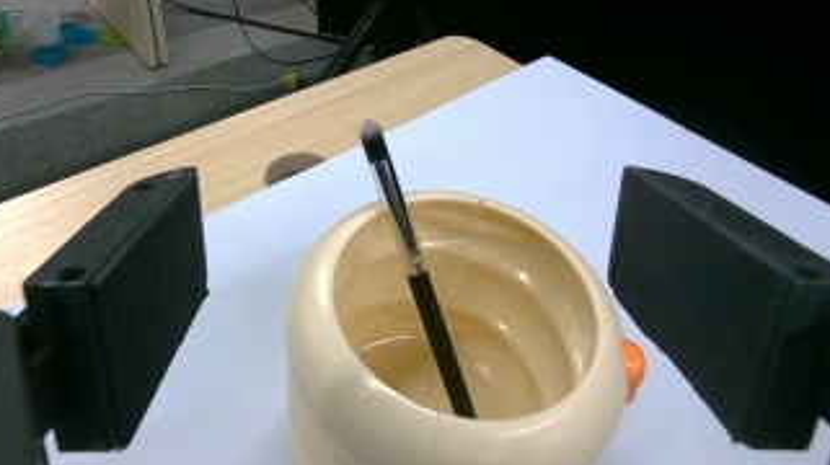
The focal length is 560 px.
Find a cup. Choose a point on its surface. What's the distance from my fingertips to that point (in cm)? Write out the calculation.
Where the fingertips would meet: at (415, 192), depth ≈ 11.2 cm
Cup: at (539, 365), depth ≈ 20.0 cm
Forward = object depth − fingertip depth = 20.0 − 11.2 = 8.8 cm
Right of the fingertips ≈ 5.3 cm
Down from the fingertips ≈ 6.7 cm
Distance = √(forward² + right² + down²) = √(8.8² + 5.3² + 6.7²) = 12.3 cm
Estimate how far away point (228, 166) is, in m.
0.372
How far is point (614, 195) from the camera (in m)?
0.349
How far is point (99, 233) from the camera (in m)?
0.075
